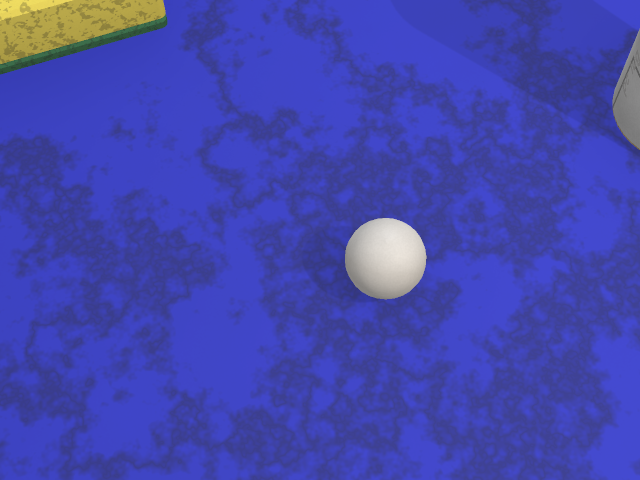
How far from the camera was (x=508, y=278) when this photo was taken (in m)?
0.444

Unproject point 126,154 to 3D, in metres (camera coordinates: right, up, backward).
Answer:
(-0.083, 0.037, -0.471)

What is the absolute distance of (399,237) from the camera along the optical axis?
1.370ft

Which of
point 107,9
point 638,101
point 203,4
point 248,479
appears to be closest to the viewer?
point 248,479

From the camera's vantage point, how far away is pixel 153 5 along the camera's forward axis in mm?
483

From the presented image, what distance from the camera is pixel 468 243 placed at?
451 millimetres

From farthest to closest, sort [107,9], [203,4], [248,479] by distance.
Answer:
[203,4] → [107,9] → [248,479]

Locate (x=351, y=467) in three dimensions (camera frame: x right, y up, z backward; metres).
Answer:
(0.012, -0.085, -0.410)

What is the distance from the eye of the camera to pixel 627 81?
0.451m

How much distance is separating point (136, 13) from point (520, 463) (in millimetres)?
251

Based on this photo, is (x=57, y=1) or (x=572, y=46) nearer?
(x=57, y=1)

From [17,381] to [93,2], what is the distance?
0.163 m

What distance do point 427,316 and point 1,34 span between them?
0.705 ft

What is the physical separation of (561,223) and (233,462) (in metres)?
0.165

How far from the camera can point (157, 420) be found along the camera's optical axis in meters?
0.419

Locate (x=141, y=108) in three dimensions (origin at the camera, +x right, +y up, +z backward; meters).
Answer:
(-0.078, 0.057, -0.481)

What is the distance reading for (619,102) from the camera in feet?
1.520

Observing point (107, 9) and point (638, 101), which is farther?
point (107, 9)

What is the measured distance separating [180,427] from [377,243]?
10.2cm

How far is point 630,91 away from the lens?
449 millimetres

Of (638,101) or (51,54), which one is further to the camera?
(51,54)

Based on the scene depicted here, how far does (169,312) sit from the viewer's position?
1.438 feet

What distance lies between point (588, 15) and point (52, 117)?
0.245 metres
